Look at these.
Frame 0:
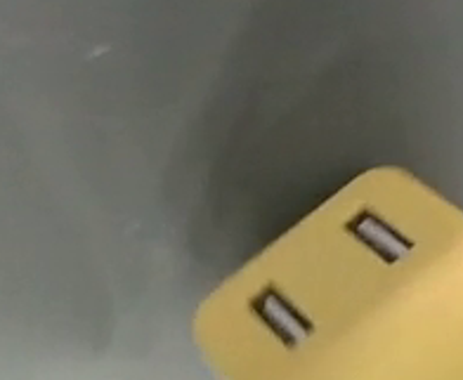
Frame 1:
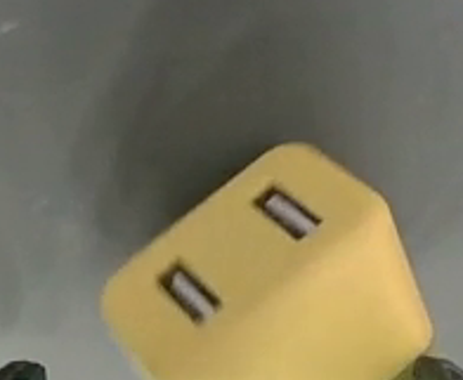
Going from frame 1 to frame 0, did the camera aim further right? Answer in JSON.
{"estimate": "no"}

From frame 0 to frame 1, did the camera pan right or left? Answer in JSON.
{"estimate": "right"}

